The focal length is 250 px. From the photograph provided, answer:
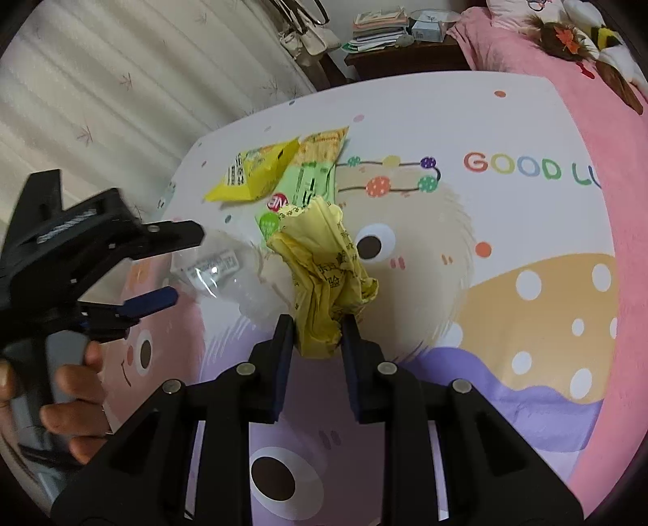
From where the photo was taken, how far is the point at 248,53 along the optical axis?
607 mm

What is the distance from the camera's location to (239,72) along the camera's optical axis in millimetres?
598

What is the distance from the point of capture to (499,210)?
125 mm

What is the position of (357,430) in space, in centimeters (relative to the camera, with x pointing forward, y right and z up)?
(11.3, 2.2, -10.1)

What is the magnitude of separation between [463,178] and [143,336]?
0.398 meters

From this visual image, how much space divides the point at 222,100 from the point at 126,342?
656mm

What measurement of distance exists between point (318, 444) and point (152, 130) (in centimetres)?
65.6

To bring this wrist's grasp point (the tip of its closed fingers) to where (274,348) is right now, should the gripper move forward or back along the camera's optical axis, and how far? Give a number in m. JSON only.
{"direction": "back", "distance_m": 0.040}

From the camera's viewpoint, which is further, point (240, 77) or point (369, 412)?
point (240, 77)

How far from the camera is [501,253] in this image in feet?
0.379

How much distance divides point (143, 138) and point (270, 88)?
0.489 meters

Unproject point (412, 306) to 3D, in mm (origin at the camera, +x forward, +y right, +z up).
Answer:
(131, 53, -31)

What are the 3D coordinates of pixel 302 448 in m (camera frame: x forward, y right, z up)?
(0.121, -0.011, -0.124)

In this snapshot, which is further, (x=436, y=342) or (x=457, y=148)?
(x=457, y=148)

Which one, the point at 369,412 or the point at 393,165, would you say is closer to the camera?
the point at 369,412

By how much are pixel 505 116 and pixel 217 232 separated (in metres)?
0.310

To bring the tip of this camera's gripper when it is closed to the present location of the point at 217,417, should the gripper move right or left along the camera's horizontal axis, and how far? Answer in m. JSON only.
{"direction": "left", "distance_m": 0.028}

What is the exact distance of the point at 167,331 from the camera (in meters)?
0.237

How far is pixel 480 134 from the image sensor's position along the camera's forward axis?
152 mm

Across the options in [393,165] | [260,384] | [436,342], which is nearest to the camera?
[260,384]

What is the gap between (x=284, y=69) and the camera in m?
0.760

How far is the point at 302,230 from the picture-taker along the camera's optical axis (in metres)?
0.105

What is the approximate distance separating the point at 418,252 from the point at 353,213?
0.058 m

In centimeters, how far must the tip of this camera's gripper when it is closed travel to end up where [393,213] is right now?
8.8

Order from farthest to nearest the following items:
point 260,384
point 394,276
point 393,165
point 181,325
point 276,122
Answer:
point 276,122
point 181,325
point 393,165
point 394,276
point 260,384

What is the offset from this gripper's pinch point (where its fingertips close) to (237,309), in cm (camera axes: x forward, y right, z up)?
(6.7, -7.0, -1.1)

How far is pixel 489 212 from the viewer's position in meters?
0.128
